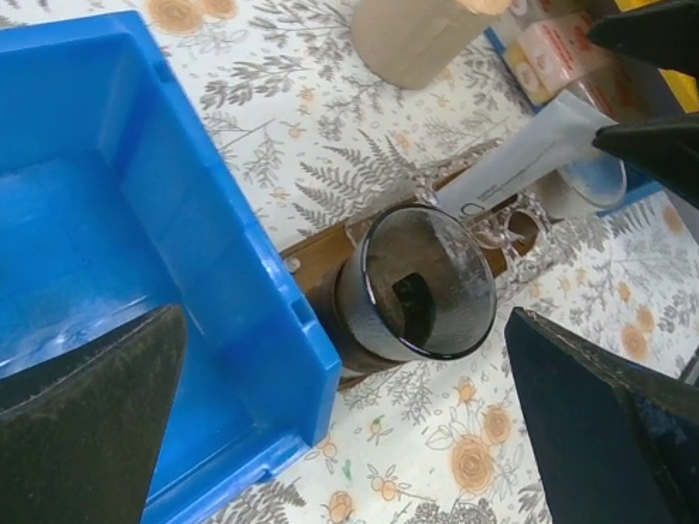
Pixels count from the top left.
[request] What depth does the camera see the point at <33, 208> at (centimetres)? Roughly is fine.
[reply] The camera is 32 centimetres from the point at <33, 208>.
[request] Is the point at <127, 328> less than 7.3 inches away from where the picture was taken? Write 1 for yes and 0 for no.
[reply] 1
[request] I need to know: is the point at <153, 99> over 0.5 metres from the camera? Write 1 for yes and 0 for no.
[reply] 0
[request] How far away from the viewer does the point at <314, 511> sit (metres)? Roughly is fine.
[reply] 0.35 metres or so.
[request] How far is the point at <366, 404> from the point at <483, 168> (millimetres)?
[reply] Roughly 180 millimetres.
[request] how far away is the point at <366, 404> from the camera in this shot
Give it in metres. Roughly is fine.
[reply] Approximately 0.39 metres.
